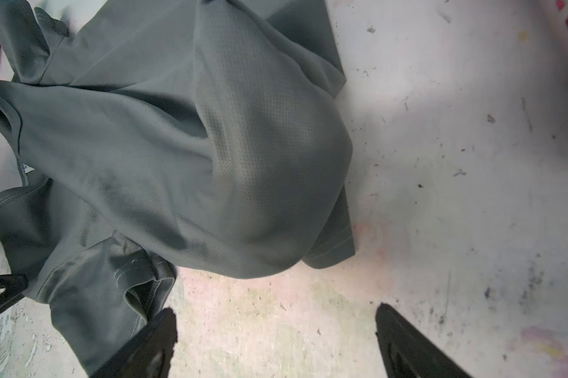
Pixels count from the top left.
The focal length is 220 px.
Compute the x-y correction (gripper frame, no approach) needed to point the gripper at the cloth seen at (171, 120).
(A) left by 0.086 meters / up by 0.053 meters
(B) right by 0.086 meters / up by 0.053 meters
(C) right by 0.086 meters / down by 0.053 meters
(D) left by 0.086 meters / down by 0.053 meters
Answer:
(A) left by 0.086 meters / up by 0.053 meters
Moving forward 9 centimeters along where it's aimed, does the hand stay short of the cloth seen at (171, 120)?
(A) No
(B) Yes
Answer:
(B) Yes
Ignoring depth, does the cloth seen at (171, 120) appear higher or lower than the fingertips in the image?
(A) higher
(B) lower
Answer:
(A) higher
